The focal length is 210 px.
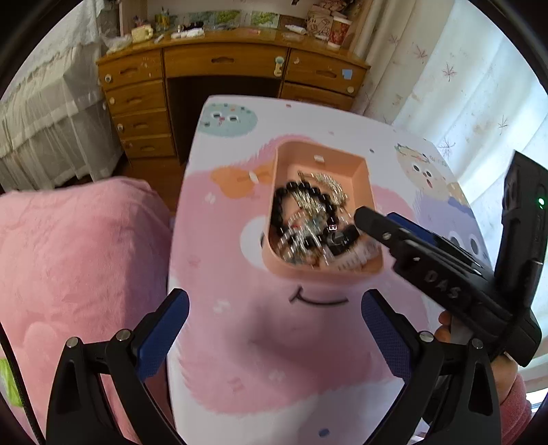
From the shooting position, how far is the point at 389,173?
349 mm

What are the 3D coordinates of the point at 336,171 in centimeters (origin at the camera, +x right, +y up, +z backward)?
(9.8, 9.4, -30.5)

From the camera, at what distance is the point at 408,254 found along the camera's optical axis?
93mm

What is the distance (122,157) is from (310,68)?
1187mm

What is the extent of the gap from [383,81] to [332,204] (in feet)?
2.395

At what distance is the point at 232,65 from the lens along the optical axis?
2.039 ft

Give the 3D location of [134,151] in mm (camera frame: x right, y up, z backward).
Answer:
(-776, 455, -934)

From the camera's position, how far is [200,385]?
0.524 feet

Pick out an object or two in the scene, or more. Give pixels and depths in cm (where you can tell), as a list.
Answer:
- black bead bracelet [284,202]
- curtain [462,86]
- peach-coloured box [361,171]: 28.0 cm
- pink cushion [79,257]

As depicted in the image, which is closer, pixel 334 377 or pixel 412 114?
pixel 334 377

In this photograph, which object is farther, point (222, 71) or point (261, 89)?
point (261, 89)

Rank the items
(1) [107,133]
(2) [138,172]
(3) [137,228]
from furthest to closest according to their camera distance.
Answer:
(2) [138,172] > (1) [107,133] > (3) [137,228]

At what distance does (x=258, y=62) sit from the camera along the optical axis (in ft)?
2.038

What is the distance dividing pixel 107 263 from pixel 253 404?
1.234 ft

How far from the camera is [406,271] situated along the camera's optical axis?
0.094m

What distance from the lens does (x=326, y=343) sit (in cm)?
19.9

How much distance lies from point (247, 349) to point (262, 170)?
9.17 inches

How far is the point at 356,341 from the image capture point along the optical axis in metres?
0.204
